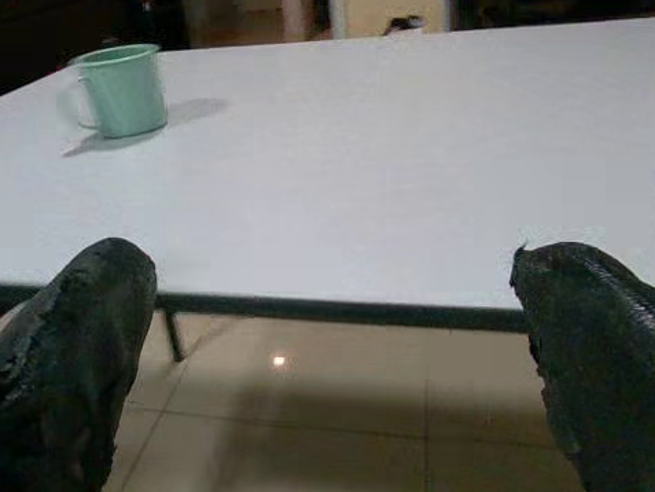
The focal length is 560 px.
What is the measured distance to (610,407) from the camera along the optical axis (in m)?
0.076

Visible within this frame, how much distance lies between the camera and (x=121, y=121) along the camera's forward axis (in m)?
0.536

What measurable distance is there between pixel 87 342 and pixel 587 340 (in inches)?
2.68

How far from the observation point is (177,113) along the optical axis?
592 millimetres

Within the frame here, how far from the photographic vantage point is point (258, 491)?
0.939m

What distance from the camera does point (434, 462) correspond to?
959 mm

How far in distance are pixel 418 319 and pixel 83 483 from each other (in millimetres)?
220

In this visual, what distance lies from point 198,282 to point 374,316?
0.323ft

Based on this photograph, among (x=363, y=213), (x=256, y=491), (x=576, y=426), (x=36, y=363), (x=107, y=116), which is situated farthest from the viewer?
(x=256, y=491)

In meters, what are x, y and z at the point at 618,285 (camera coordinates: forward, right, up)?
(0.079, 0.040, -0.005)

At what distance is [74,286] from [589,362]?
7.2cm

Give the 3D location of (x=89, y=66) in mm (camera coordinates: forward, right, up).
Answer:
(509, -225, 169)

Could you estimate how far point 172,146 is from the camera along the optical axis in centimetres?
50.0

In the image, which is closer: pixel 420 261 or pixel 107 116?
pixel 420 261

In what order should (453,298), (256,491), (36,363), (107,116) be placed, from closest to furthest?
(36,363) → (453,298) → (107,116) → (256,491)

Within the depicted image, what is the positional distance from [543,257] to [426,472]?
3.072 feet

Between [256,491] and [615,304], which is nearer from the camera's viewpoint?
[615,304]

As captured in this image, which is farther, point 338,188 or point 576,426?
point 338,188

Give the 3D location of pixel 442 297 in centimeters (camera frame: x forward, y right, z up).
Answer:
(27.5, 5.5, -2.5)

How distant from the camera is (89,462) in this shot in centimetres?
7.1

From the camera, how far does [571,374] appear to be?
0.085m

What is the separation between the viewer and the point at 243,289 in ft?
0.972
